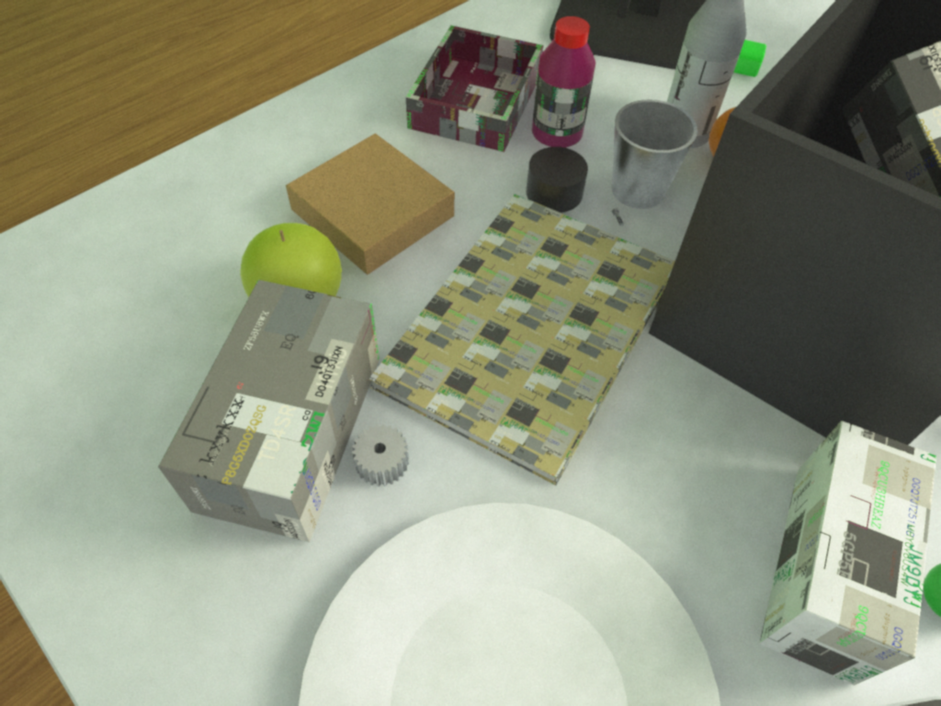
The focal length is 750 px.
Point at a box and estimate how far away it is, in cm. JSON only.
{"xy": [853, 556], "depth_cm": 43.8}
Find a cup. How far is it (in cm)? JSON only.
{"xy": [644, 166], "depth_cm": 65.4}
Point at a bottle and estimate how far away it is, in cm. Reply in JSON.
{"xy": [563, 85], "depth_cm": 69.2}
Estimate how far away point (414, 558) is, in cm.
49.5
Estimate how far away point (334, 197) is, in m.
0.66
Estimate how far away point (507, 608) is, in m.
0.49
